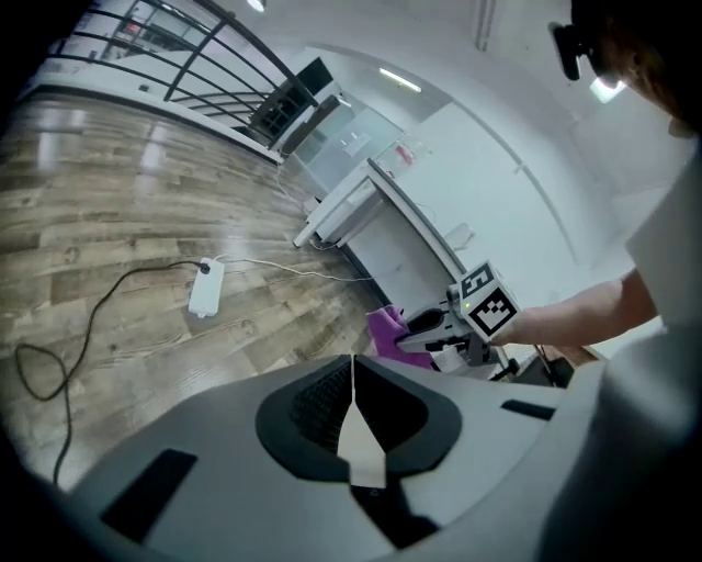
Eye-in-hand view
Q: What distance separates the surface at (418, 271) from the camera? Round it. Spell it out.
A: one hundred fifty-six centimetres
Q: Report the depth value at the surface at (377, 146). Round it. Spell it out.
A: two hundred eleven centimetres
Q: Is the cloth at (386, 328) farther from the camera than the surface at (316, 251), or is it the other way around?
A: the surface at (316, 251)
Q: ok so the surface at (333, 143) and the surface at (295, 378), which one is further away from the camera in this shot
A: the surface at (333, 143)
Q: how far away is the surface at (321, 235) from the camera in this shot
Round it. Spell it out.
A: one hundred fifty-three centimetres
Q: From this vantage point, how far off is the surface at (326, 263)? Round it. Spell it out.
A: one hundred thirty-two centimetres
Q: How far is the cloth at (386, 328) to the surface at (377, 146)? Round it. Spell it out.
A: two hundred seventy-two centimetres
